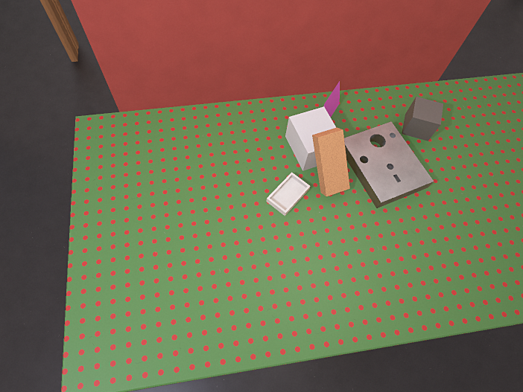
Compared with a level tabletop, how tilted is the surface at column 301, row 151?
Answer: 90°.
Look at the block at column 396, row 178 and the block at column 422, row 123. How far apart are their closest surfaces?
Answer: 22 millimeters.
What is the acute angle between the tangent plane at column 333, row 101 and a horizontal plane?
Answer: 76°.
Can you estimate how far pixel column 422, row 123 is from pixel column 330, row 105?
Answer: 182 millimeters.
